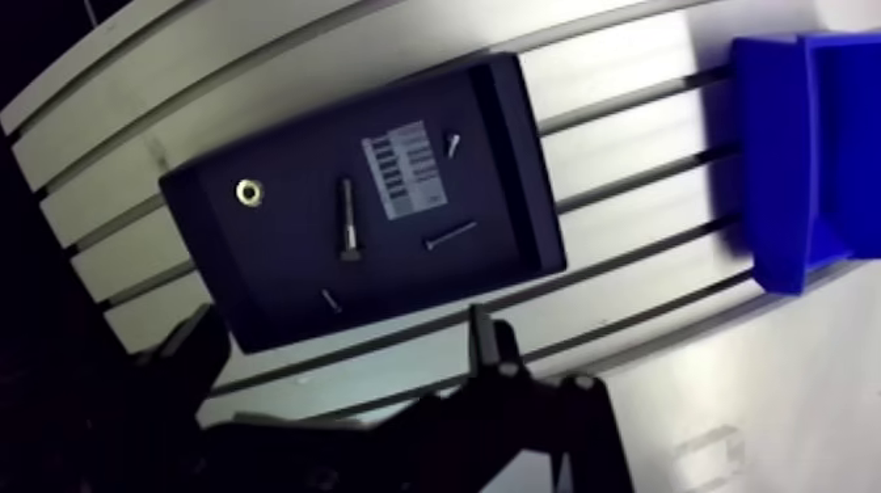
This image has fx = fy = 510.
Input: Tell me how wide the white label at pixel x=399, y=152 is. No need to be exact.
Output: ~35mm.
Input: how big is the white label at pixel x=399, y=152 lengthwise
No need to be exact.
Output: ~49mm.
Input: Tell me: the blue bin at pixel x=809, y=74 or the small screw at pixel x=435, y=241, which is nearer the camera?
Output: The blue bin.
